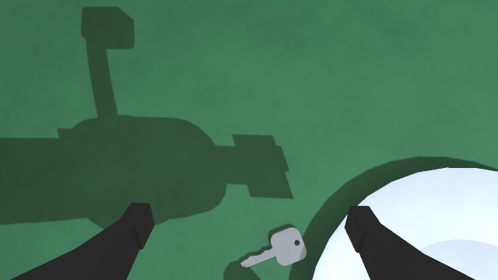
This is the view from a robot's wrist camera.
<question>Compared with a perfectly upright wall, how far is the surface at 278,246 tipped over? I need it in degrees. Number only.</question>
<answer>90</answer>
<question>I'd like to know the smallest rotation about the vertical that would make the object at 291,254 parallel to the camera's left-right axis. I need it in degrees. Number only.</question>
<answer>20</answer>
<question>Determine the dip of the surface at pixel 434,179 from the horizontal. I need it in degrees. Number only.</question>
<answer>10</answer>
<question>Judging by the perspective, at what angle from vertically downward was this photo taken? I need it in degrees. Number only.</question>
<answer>15</answer>
